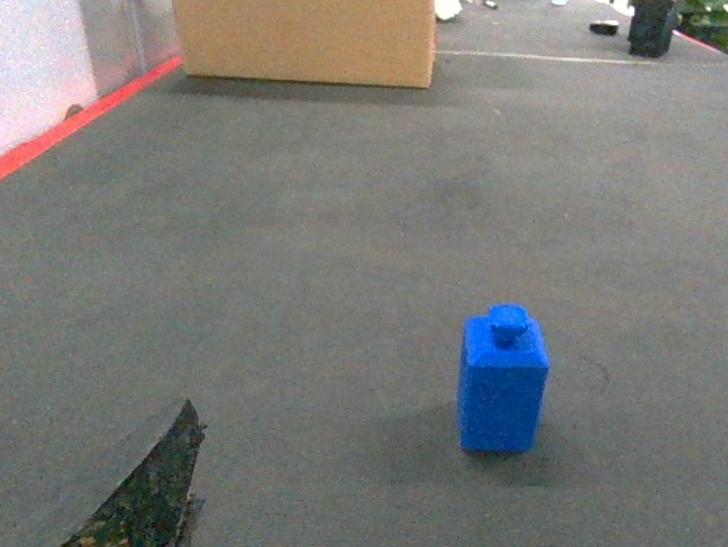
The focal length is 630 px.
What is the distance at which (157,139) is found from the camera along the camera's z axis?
90.7 cm

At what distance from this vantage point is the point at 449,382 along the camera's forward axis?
1.430ft

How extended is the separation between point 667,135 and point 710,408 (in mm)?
668

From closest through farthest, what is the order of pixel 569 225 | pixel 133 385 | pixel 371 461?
pixel 371 461
pixel 133 385
pixel 569 225

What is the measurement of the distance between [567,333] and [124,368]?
1.080 feet

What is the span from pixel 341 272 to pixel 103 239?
242 millimetres

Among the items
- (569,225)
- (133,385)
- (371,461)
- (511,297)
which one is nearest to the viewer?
(371,461)

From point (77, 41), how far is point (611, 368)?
0.947 m

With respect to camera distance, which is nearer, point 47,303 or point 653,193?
point 47,303

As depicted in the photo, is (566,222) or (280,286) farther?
(566,222)

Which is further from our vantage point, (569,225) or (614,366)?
(569,225)

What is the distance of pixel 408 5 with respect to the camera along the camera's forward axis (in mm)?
1091

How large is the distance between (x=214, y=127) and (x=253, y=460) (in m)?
0.674

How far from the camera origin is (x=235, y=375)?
0.449 metres

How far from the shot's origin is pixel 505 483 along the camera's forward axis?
1.174 ft

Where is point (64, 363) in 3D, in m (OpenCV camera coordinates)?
(-0.211, 0.064, 0.467)

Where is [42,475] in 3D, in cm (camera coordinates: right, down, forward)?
(-18.3, 11.6, 37.5)

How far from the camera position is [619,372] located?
0.442 m

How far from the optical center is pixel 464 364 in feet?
1.223

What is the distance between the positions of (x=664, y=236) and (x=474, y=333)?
38.1cm

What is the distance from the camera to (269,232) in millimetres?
649

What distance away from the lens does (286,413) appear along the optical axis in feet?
1.361

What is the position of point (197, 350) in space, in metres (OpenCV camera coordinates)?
(-0.121, 0.057, 0.476)
